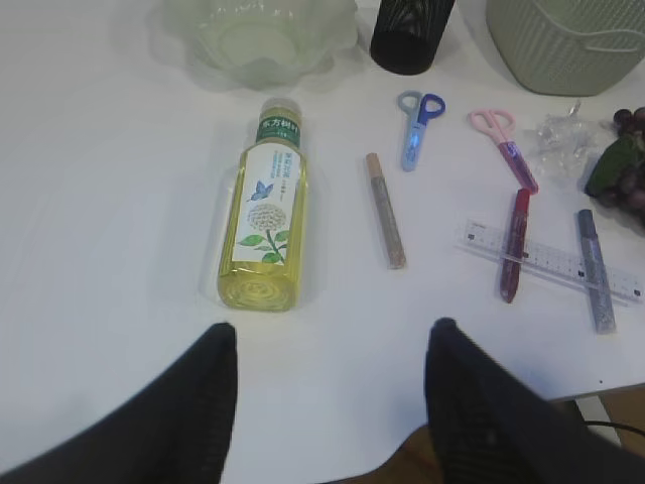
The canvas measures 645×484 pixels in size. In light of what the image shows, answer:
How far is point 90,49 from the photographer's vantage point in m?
0.542

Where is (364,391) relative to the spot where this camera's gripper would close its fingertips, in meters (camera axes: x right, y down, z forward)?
(0.028, 0.090, 0.244)

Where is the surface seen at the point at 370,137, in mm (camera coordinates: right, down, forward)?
(50, -92, 521)

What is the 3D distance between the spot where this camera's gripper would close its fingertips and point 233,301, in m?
0.268

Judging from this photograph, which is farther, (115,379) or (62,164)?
(62,164)

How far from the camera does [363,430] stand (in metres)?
0.350

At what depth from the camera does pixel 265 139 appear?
42.9 centimetres

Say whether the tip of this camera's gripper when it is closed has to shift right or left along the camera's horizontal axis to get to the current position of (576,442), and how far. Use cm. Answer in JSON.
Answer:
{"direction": "right", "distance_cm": 3.4}

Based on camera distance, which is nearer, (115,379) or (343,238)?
(115,379)

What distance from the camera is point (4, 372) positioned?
1.119 ft

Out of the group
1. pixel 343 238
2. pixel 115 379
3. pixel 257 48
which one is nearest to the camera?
pixel 115 379

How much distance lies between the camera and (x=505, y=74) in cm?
61.8

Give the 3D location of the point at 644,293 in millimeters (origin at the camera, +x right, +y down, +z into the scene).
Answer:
(285, 61, 443)

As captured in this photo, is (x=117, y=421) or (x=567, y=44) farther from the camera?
(x=567, y=44)

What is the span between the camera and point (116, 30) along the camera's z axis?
1.861 feet

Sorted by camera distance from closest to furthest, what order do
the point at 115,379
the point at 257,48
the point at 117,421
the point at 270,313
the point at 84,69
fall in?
the point at 117,421 → the point at 115,379 → the point at 270,313 → the point at 84,69 → the point at 257,48

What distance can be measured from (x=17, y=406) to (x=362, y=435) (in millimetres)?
231

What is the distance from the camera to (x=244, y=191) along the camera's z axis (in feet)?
1.262

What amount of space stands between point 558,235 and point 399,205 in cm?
15.5

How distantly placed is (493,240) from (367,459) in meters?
0.226

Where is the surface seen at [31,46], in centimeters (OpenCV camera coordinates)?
(-31.1, -19.0, 53.3)

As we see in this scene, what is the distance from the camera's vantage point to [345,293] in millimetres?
409

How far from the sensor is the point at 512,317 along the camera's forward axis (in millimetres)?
418

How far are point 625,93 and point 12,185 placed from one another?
688 mm

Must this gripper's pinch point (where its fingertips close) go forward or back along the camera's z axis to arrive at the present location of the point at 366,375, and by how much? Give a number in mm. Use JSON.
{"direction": "forward", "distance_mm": 251}

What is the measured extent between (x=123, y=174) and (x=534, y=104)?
1.521 ft

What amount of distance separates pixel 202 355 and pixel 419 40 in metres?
0.532
